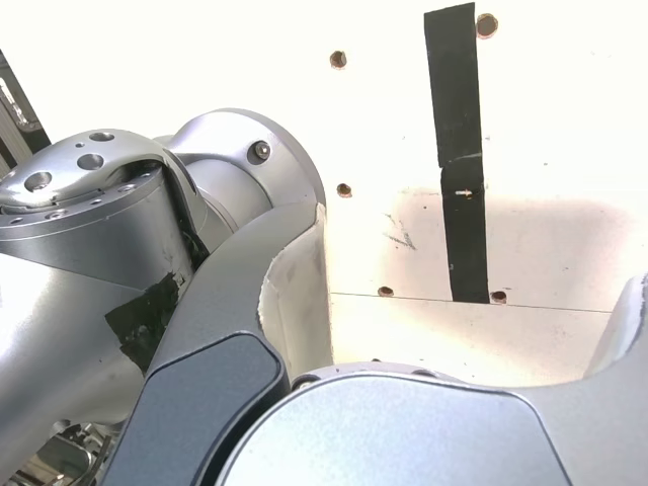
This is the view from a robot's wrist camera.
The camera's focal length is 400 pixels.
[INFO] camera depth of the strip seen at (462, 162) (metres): 0.19
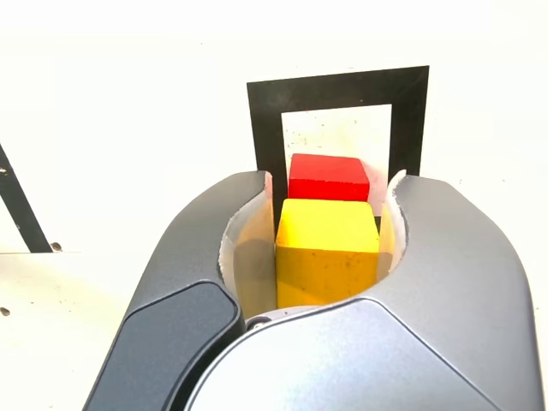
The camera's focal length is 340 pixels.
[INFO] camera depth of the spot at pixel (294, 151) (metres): 0.20
